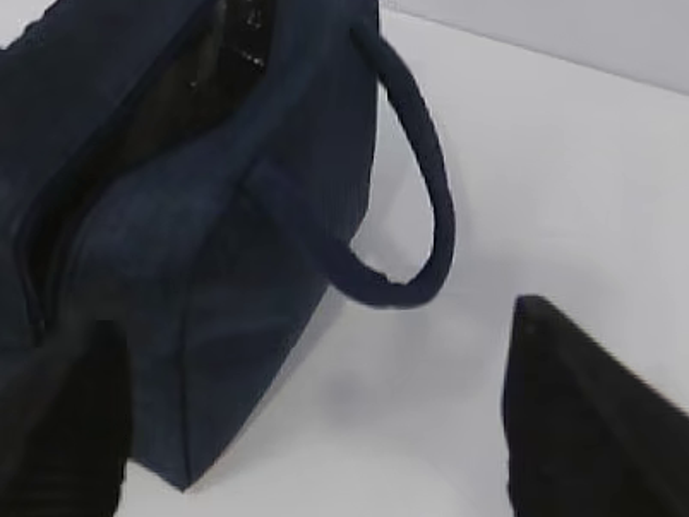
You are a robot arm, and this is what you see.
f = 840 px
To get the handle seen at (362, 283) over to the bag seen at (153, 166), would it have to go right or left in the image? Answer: left
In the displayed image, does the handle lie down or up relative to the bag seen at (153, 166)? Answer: down
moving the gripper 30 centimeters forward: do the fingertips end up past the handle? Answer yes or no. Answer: yes
